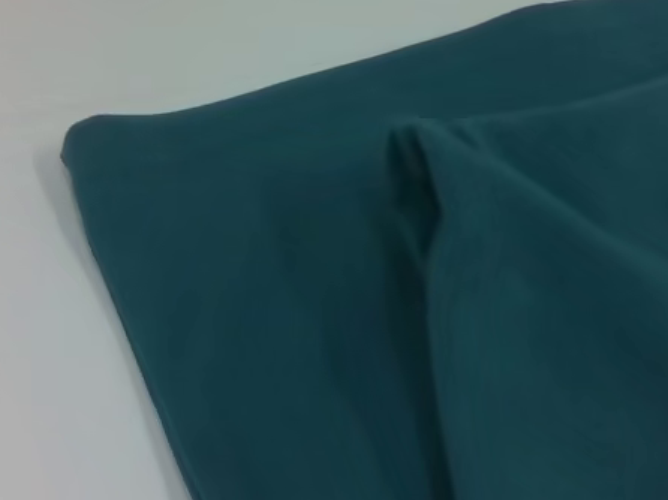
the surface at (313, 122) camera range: 32.7 cm
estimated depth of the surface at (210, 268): 28.7 cm
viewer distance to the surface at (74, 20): 35.6 cm
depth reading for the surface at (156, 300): 27.8 cm
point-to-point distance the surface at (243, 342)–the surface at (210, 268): 3.0 cm
